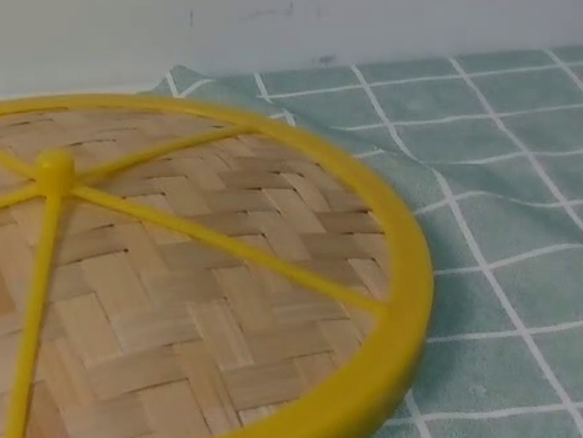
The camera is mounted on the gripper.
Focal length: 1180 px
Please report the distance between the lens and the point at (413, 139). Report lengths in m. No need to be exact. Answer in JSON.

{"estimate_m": 0.51}

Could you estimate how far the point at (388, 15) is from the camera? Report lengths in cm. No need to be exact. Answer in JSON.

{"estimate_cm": 56}

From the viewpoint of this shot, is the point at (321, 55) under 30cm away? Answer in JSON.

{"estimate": false}

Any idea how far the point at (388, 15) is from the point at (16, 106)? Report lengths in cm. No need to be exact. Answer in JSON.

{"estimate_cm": 18}

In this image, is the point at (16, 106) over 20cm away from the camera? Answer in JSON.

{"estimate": true}

